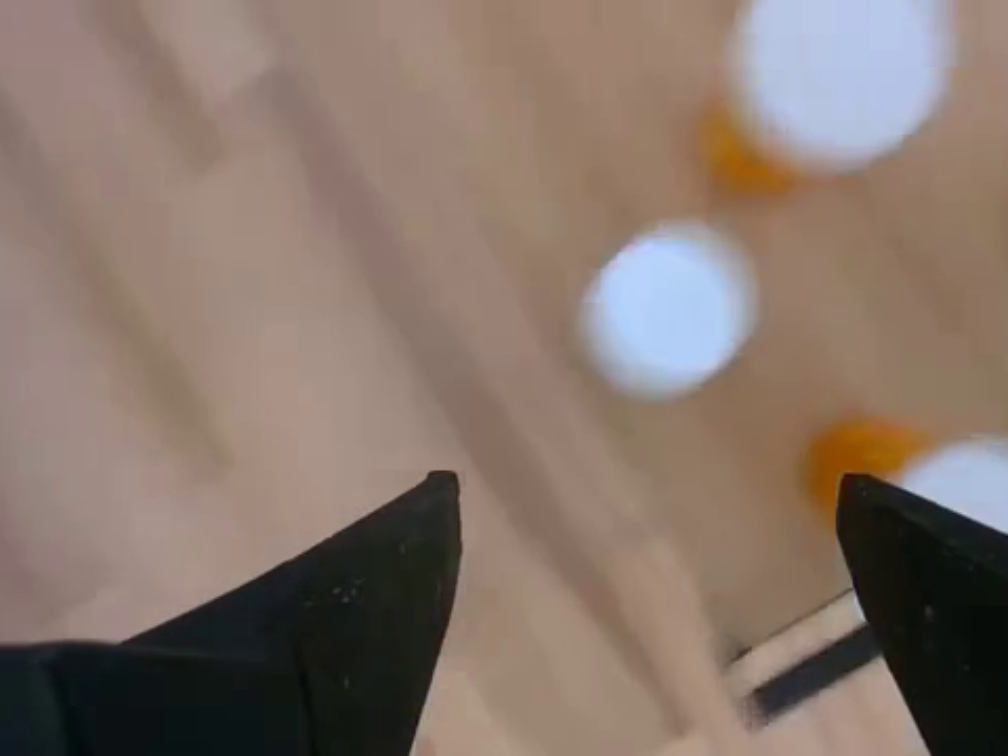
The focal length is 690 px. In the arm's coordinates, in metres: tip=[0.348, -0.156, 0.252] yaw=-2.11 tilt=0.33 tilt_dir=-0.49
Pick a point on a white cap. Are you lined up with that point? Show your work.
White cap: at (668, 307)
Where the gripper would land: (635, 427)
Error right in the image ≈ 0.004 m
Error up in the image ≈ 0.033 m
Image right, in the arm's axes = (cos(yaw), sin(yaw)) = (cos(-2.11), sin(-2.11)) = (-0.513, -0.858)
Image up, in the arm's axes = (-sin(yaw), cos(yaw)) = (0.858, -0.513)
Move = error right × image right + error up × image up = 0.004 × (-0.513, -0.858) + 0.033 × (0.858, -0.513) = (0.026, -0.020) m
New position = tip + move = (0.348, -0.156) + (0.026, -0.020) = (0.374, -0.176) m
Distance to move = √(0.026² + (-0.020)²) = 0.033 m
Lined up (within 0.02 m)? 0.033 ≥ 0.02, so no
